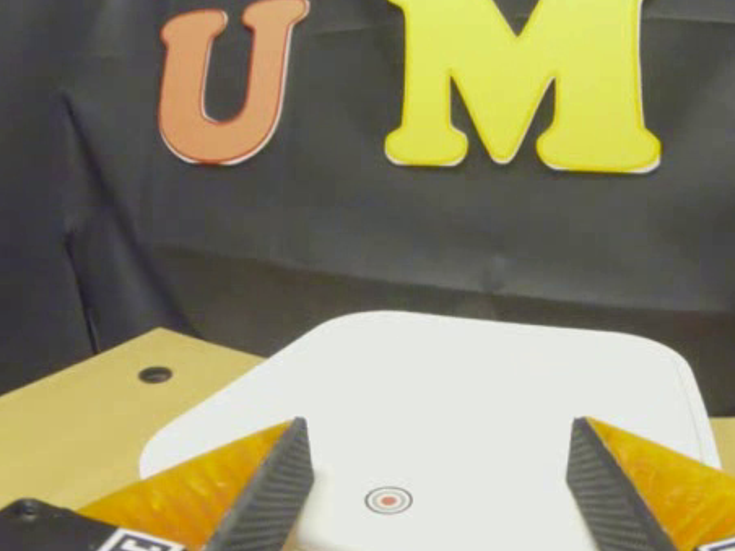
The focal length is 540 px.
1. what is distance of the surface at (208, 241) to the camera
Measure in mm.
Approximately 847 millimeters.
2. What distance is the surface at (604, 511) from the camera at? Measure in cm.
I'd say 11.1 centimeters.
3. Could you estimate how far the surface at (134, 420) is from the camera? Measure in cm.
Somewhere near 64.9 centimeters.
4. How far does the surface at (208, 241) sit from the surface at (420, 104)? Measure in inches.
Close to 17.4 inches.
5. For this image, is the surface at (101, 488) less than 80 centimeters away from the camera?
yes
